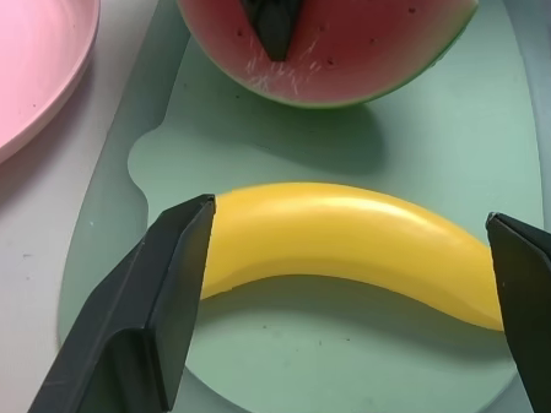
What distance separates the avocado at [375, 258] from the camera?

avocado not found

